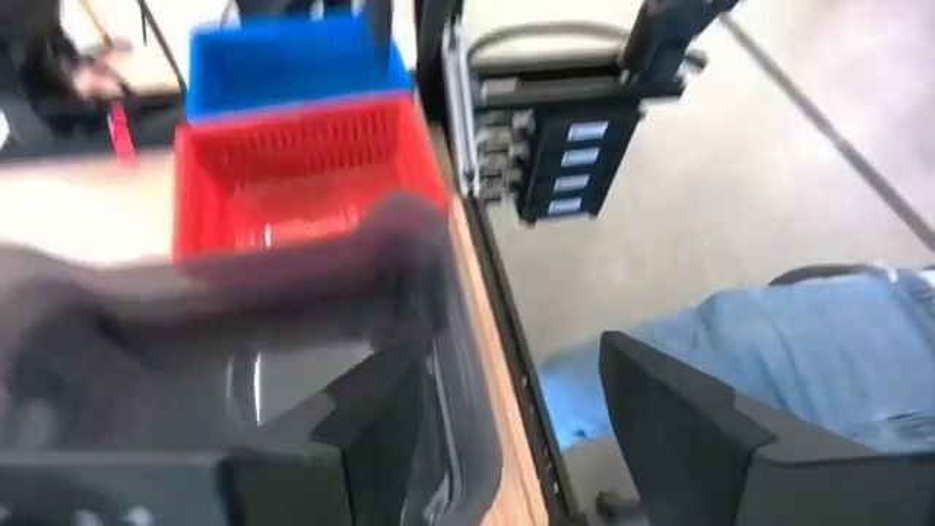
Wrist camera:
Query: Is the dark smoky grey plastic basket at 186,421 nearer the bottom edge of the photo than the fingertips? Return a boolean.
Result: true
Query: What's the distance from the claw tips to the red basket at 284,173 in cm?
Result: 30.2 cm
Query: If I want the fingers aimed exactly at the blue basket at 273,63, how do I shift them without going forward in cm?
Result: 18.5 cm to the left and 8.3 cm up
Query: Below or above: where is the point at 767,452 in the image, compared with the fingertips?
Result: below
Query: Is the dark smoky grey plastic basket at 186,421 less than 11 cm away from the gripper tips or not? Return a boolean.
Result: false
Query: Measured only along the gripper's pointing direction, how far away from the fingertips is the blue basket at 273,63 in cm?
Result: 35.2 cm
